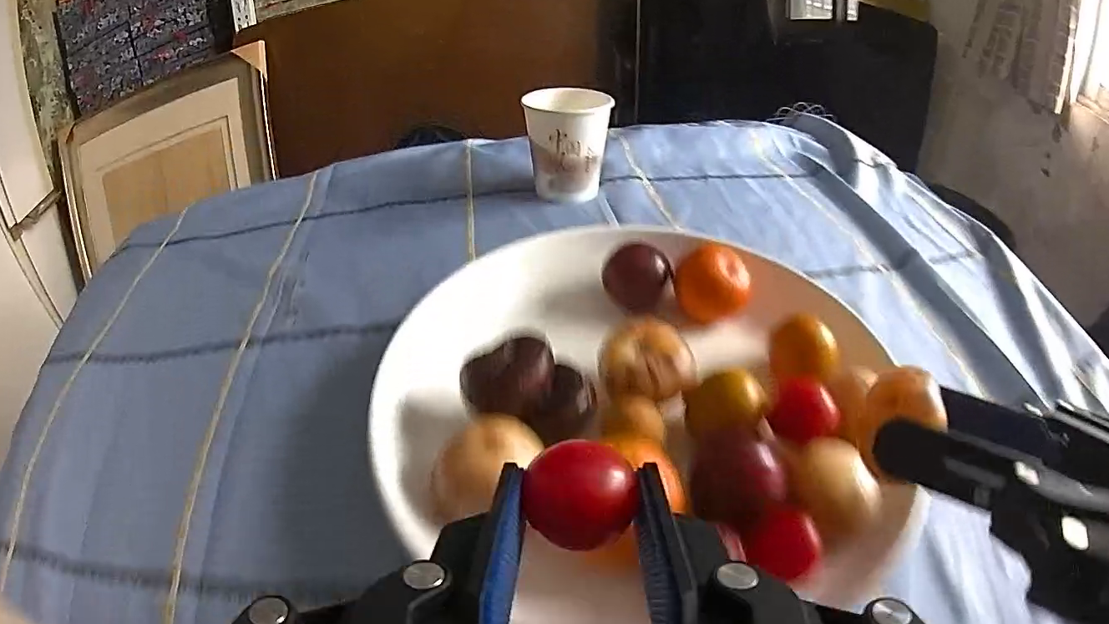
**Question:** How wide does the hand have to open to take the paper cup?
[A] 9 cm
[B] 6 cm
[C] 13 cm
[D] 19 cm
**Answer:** [B] 6 cm

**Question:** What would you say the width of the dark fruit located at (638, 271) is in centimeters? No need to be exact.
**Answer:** 4 cm

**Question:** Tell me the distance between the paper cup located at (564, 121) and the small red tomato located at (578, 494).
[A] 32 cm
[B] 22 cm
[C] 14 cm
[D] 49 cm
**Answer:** [A] 32 cm

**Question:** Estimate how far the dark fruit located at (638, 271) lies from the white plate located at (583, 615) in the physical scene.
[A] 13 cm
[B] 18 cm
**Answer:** [B] 18 cm

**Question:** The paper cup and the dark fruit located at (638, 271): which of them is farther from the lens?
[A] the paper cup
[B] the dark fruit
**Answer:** [A] the paper cup

